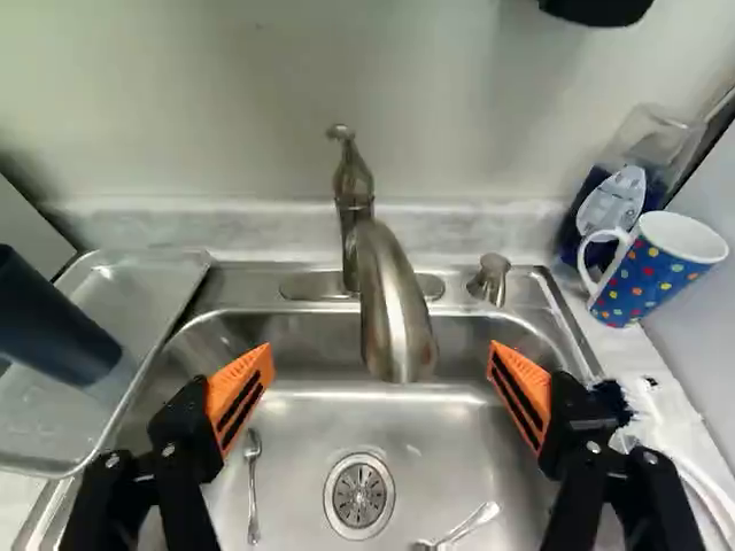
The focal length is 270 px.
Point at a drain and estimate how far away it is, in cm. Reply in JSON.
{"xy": [358, 495], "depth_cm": 44.1}
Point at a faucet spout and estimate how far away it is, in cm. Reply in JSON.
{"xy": [393, 311], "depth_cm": 17.0}
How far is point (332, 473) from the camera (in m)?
0.458
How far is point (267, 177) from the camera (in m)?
0.415
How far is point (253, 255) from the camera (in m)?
0.486
